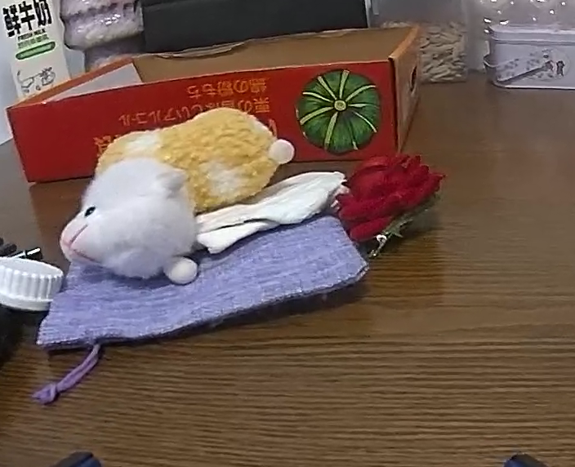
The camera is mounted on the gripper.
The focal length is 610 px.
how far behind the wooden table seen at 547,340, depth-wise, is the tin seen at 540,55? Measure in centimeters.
~37.1 cm
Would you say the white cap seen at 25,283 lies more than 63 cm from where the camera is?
nope
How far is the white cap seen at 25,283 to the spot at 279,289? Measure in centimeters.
~12.1 cm
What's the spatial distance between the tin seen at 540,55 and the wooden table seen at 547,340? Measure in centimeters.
~46.7 cm
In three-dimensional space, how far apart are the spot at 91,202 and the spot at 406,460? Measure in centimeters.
~19.0 cm
